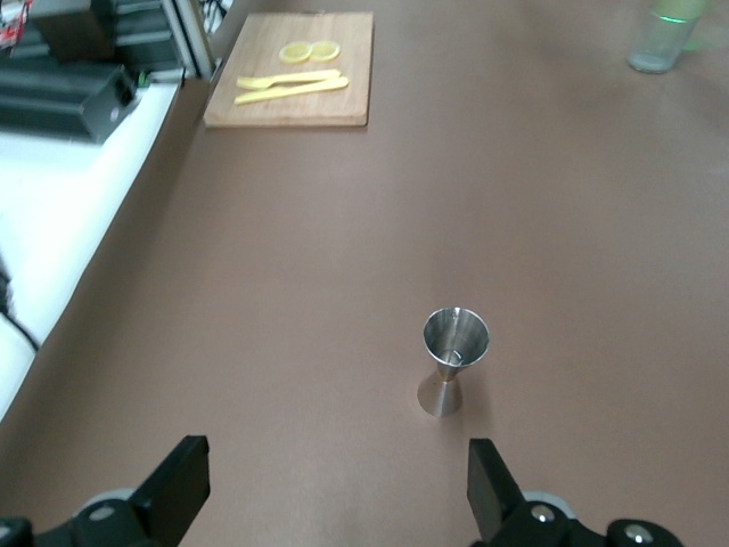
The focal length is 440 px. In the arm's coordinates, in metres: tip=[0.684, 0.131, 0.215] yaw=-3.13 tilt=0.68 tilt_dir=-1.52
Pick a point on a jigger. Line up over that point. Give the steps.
Jigger: at (453, 333)
Spot straight below the gripper: (368, 514)
Offset right in the image ≈ 0.074 m
Offset up in the image ≈ 0.121 m
Image right, in the arm's axes = (cos(yaw), sin(yaw)) = (cos(-3.13), sin(-3.13)) = (-1.000, -0.012)
Image up, in the arm's axes = (-sin(yaw), cos(yaw)) = (0.012, -1.000)
Move = offset right × image right + offset up × image up = 0.074 × (-1.000, -0.012) + 0.121 × (0.012, -1.000) = (-0.073, -0.122) m
Target = tip + move = (0.684, 0.131) + (-0.073, -0.122) = (0.611, 0.009) m
Distance to move = √((-0.073)² + (-0.122)²) = 0.142 m
Lined up before the move (within 0.02 m)? 0.142 ≥ 0.02, so no
